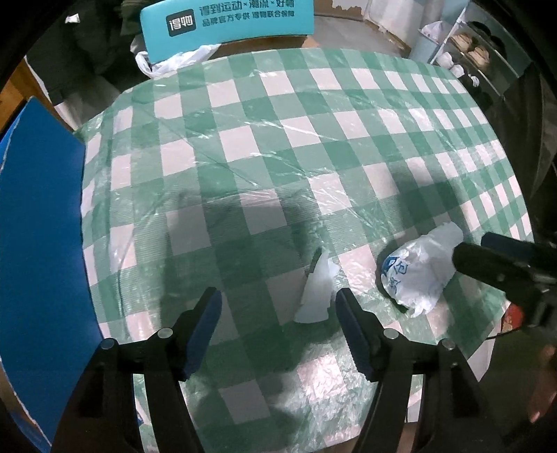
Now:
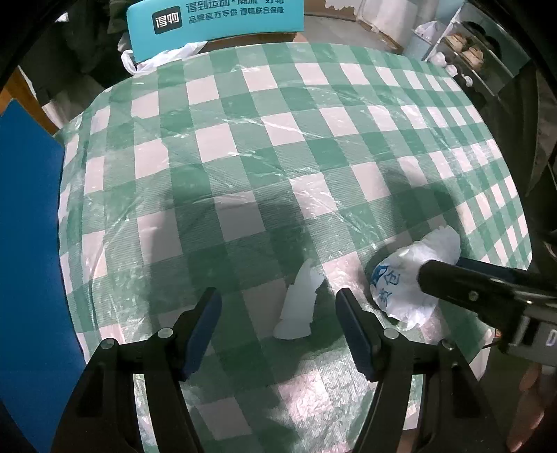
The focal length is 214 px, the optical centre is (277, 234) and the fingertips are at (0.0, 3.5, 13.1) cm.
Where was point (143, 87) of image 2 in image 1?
[164, 89]
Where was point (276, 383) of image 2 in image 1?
[295, 366]
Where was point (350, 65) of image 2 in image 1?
[360, 70]
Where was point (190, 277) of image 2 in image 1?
[219, 267]
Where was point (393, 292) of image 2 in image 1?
[401, 281]
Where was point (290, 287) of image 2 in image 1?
[310, 276]
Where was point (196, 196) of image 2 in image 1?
[223, 193]
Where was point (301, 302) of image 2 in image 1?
[319, 290]
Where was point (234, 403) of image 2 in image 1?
[255, 386]
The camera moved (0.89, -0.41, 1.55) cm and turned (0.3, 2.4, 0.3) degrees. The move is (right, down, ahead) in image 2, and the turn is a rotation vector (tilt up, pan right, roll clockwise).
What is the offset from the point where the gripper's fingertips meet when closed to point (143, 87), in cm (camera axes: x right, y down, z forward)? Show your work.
Match in image 1: (164, 89)
Lens distortion: too large to triangulate
Depth by eye ≈ 15.0 cm
Right of the camera ≈ -14.0 cm
Down from the camera ≈ -15.3 cm
From the fingertips = (right, down, depth) - fingertips = (-14.0, -15.3, 15.0) - (0.0, 3.5, 13.1) = (-14.0, -18.8, 1.9) cm
If I closed now, would that point be between the fingertips? no
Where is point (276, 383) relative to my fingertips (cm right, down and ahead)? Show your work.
Match in image 1: (295, 366)
Lens distortion: too large to triangulate
Depth by eye ≈ 12.0 cm
Right of the camera ≈ 0.0 cm
Down from the camera ≈ 10.1 cm
From the fingertips = (right, down, depth) - fingertips = (0.0, 10.1, 12.0) - (0.0, 3.5, 13.1) = (0.0, 6.6, -1.1) cm
If I closed now, would that point be between the fingertips? no
